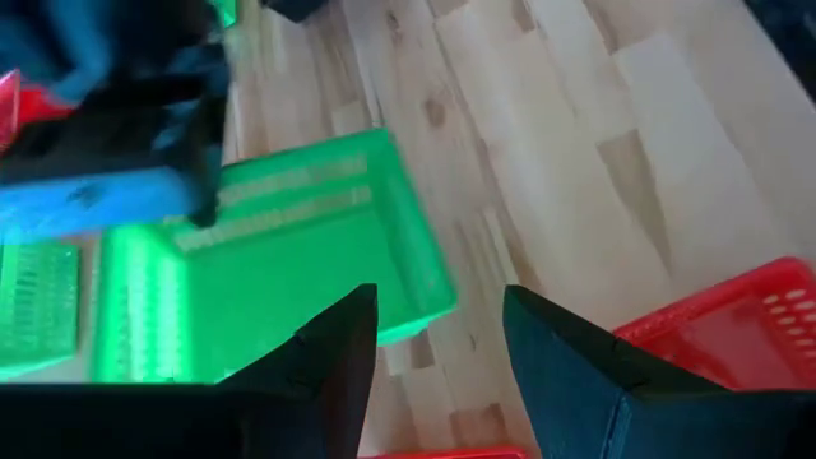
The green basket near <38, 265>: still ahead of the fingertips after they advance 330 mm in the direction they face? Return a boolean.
false
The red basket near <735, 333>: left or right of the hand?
right
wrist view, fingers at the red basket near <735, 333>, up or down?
down
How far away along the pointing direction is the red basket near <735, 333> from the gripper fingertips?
approx. 135 mm
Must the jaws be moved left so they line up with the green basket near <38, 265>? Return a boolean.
true
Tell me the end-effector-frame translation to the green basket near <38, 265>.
295 mm left; 75 mm down; 187 mm forward
